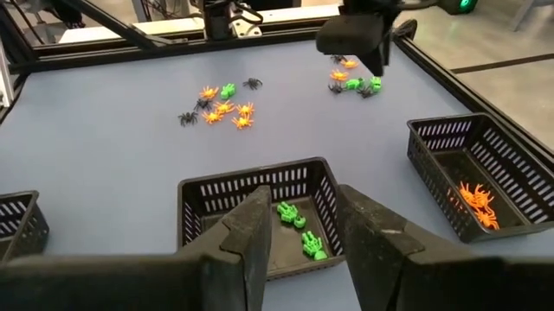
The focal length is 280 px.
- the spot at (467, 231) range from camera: 11.0 inches
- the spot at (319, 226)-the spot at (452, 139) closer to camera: The spot at (319, 226)
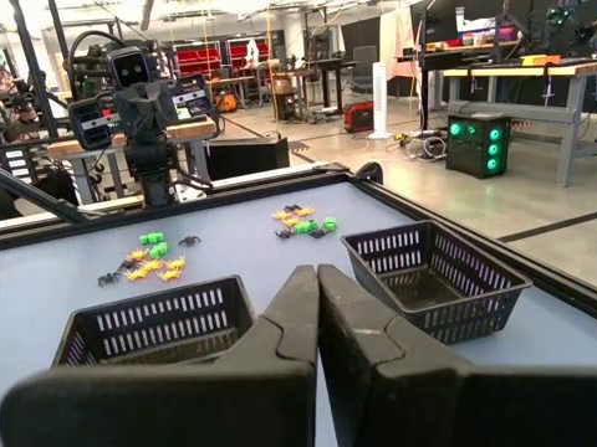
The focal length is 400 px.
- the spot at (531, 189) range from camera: 115.0 inches
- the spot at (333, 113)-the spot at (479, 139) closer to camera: The spot at (479, 139)
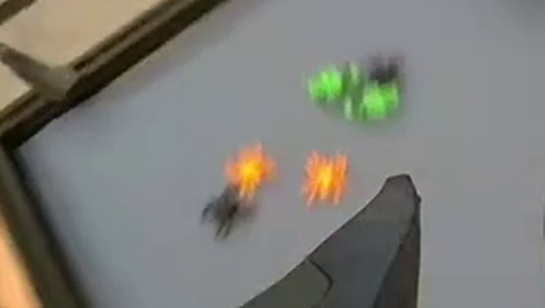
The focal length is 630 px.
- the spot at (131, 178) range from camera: 17.2 inches
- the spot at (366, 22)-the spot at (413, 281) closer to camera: The spot at (413, 281)
